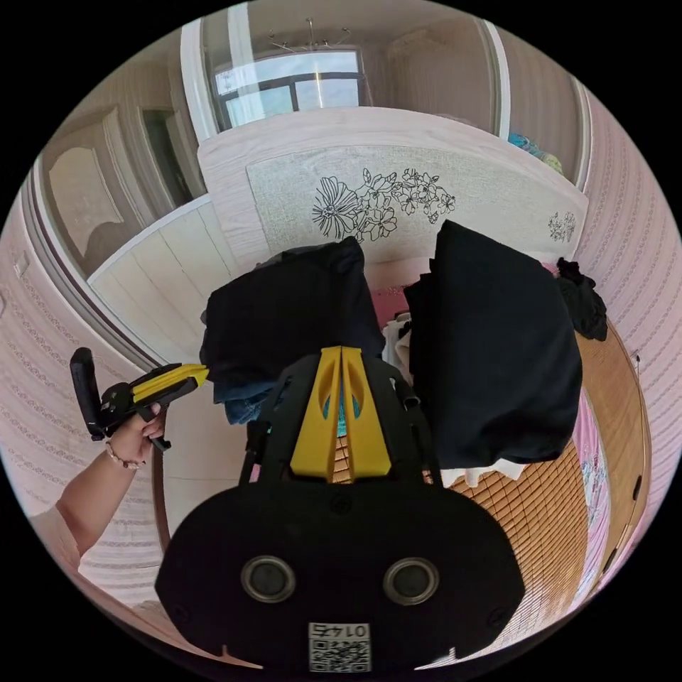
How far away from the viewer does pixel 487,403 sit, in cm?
15.6 cm.
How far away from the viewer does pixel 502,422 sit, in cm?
15.0 cm.
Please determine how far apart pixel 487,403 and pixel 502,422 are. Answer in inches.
1.1 in.
